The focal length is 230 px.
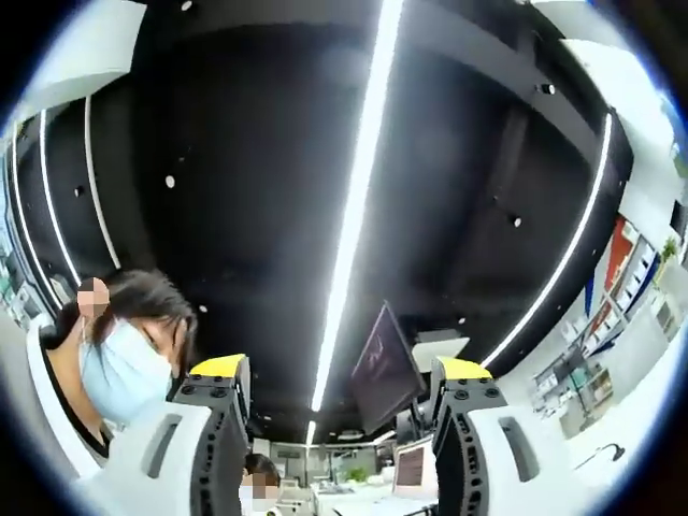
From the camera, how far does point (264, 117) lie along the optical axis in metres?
1.284

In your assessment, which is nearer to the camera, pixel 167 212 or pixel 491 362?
pixel 167 212

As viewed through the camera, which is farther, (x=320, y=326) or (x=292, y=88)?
(x=320, y=326)

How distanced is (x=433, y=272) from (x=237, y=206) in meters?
1.916

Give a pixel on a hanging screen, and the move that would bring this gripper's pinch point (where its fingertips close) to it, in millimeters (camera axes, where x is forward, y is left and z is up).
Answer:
(385,366), offset (632, -152, -349)

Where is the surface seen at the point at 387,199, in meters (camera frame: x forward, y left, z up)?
(1.703, -0.360, 0.447)

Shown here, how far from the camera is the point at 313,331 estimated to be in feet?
8.210

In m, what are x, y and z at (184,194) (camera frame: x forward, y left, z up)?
(1.541, 1.333, 0.534)

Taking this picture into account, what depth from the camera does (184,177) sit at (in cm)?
146.3

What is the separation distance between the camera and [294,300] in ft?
7.291

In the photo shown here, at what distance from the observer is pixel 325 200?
65.79 inches

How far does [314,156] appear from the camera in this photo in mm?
1474

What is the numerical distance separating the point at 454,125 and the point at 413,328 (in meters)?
2.287

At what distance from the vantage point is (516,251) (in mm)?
2064

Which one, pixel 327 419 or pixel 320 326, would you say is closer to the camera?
pixel 320 326

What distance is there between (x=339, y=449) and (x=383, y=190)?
6.946 metres

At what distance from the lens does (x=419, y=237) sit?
1.907 meters

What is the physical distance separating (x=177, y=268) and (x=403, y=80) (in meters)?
2.659
